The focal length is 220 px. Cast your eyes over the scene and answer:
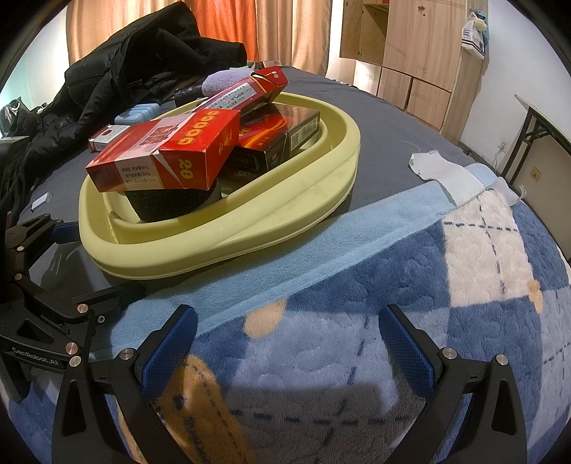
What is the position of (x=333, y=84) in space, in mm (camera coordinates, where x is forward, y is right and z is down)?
(368, 95, -332)

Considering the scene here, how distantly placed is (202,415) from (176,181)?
11.7 centimetres

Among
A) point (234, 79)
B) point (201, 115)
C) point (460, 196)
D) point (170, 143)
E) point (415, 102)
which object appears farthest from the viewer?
point (415, 102)

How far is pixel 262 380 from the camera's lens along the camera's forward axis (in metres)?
0.089

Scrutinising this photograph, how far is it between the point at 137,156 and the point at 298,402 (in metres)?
0.144

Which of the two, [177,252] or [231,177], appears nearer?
[177,252]

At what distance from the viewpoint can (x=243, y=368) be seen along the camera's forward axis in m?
0.093

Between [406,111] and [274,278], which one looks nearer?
[274,278]

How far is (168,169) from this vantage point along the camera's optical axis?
9.3cm

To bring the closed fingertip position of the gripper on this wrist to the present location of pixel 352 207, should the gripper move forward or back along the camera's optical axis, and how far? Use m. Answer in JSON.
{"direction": "forward", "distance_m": 0.025}

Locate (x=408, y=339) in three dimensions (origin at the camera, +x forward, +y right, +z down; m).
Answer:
(0.077, 0.051, 0.041)

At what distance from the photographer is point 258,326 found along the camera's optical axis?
0.106 m

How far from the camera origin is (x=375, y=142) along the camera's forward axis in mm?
213

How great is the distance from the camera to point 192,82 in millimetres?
381

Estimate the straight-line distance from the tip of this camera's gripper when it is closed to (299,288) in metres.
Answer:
0.018

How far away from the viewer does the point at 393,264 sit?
12.2 centimetres

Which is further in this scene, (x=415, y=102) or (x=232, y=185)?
(x=415, y=102)

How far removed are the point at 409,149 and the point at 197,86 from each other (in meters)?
0.370

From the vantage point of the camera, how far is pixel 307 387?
87mm

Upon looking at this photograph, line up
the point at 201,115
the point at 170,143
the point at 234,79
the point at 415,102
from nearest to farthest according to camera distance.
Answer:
the point at 170,143 < the point at 201,115 < the point at 234,79 < the point at 415,102

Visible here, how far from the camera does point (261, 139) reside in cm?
14.3

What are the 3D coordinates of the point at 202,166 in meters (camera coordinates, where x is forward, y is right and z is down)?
(0.093, -0.040, -0.036)

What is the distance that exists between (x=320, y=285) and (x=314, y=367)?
0.144ft

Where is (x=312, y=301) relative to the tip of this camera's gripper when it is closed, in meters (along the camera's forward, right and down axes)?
(-0.016, 0.012, -0.006)

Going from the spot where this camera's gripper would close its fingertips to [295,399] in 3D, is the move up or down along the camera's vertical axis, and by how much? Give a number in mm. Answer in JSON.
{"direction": "down", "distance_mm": 35}

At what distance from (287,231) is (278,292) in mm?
33

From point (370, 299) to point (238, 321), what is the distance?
0.235ft
